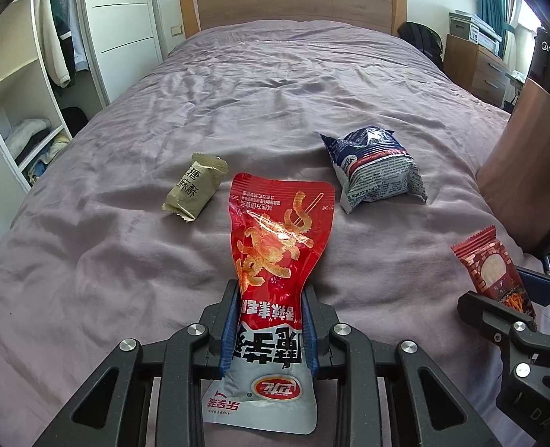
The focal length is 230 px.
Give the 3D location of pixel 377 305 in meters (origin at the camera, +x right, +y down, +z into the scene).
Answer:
(0.056, 0.044, 0.109)

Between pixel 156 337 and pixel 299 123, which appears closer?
pixel 156 337

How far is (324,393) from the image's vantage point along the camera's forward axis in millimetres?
84

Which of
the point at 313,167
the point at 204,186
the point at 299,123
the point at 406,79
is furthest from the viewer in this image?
the point at 406,79

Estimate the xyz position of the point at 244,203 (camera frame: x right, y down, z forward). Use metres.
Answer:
(-0.017, -0.012, 0.131)

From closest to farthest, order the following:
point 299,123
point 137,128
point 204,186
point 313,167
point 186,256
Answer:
point 186,256
point 204,186
point 313,167
point 299,123
point 137,128

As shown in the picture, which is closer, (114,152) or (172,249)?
(172,249)

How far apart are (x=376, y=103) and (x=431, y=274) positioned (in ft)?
0.826

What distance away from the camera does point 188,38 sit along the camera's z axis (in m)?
0.913

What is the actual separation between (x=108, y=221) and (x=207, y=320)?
0.437 ft

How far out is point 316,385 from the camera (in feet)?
0.286

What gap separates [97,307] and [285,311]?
0.406ft

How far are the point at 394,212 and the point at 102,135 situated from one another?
1.432ft

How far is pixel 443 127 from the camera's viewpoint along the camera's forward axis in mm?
242

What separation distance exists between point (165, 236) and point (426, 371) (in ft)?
0.529

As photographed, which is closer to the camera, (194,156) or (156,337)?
(156,337)

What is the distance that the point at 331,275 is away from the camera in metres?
0.122

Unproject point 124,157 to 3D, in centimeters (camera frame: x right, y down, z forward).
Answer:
(-17.9, -8.1, 22.1)

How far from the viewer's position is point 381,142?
14.8cm

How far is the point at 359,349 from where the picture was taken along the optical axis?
65 millimetres

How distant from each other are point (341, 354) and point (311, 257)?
0.057 m

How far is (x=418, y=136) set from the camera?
20.5 centimetres

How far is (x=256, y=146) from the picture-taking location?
0.621 ft
